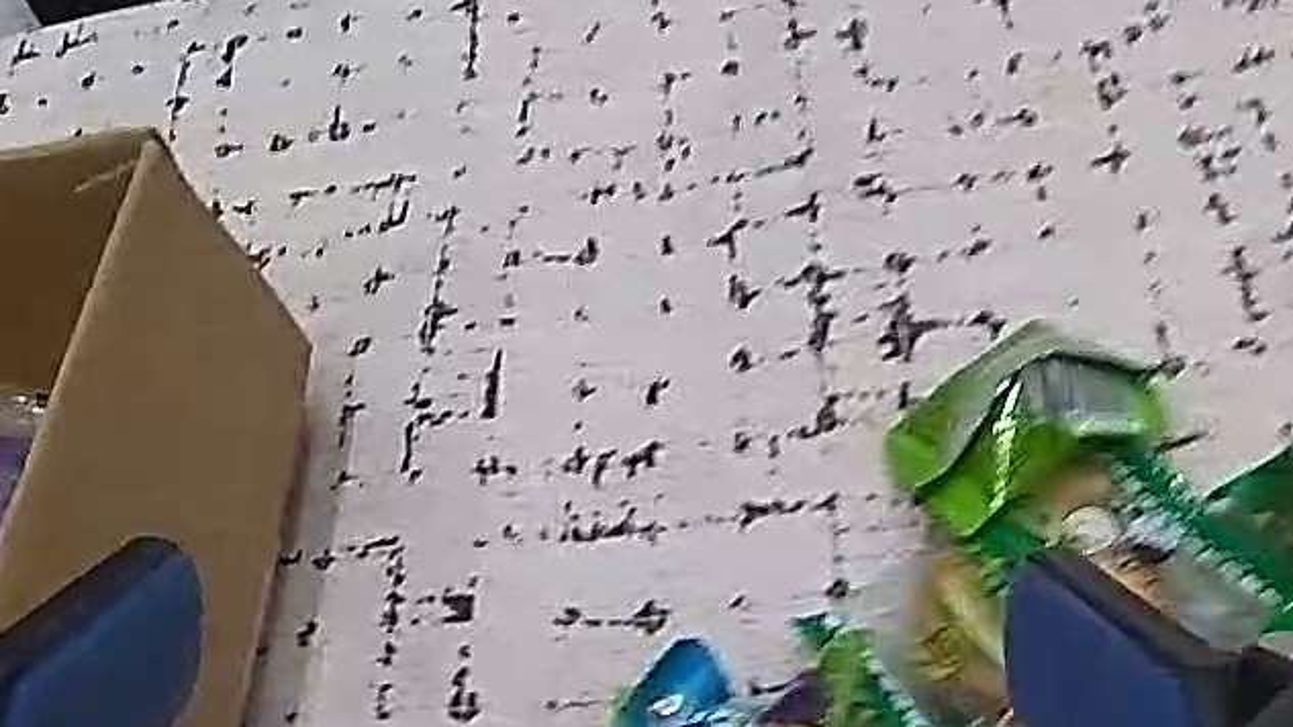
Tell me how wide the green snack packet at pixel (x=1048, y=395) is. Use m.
0.029
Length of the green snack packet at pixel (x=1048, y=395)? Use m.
0.058
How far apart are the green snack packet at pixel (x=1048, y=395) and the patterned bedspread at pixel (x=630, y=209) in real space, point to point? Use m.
0.144
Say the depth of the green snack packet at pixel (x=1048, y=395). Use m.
0.301
